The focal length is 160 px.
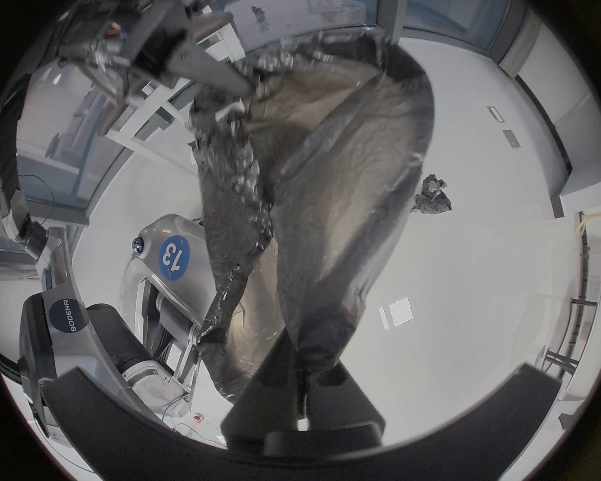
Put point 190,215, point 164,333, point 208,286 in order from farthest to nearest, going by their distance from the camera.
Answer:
point 190,215 > point 164,333 > point 208,286

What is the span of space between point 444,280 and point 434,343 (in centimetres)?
23.0

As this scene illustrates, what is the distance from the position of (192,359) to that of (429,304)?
0.754 meters

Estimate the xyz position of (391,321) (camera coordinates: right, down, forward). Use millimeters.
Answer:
(291, 256, 441)

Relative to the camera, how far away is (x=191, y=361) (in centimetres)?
35.1

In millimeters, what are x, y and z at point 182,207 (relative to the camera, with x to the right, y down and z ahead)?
(-515, -145, 603)

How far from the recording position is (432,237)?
0.433 metres

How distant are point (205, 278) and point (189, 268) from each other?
0.142ft

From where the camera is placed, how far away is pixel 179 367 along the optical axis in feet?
1.045

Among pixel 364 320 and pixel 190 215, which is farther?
pixel 190 215

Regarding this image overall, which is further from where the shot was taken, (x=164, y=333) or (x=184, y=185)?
(x=184, y=185)

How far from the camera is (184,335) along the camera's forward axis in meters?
0.331

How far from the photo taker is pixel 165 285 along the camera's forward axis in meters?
0.283

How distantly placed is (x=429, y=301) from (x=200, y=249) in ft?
2.159

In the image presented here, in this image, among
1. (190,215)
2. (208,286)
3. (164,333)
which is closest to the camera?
(208,286)

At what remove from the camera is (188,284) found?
0.902 ft

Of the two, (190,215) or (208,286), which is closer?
(208,286)

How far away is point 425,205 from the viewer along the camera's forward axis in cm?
33.9

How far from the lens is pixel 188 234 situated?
309 millimetres

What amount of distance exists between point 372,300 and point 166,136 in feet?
4.280

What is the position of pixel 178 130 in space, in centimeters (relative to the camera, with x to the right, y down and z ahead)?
(-67.7, -61.6, 65.9)

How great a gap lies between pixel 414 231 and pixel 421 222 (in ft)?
0.138

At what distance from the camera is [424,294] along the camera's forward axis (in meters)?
0.427
